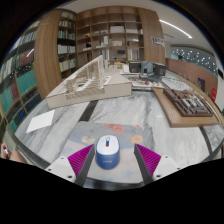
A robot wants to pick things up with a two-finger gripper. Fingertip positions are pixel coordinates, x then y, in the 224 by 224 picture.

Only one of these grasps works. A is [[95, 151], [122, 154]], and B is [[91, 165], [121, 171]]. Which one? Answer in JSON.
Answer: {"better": "A", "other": "slips"}

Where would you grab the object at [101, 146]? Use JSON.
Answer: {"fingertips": [[93, 152], [123, 152]]}

